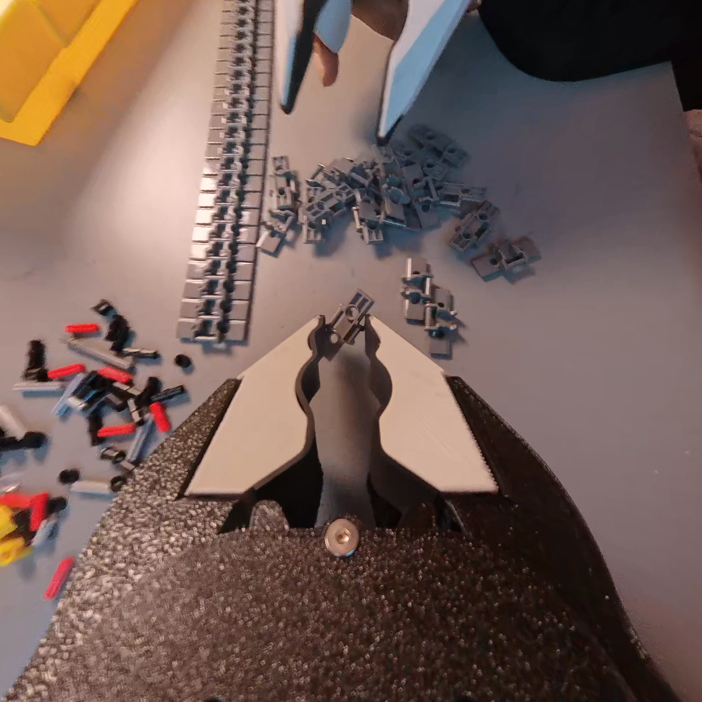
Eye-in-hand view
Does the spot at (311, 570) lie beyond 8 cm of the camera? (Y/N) N
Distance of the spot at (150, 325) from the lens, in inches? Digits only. 6.6
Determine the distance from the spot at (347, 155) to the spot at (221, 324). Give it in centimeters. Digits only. 13.5
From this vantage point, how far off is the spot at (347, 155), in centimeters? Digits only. 19.1
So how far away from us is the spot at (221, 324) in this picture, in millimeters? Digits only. 163
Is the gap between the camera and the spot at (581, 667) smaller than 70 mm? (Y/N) Y
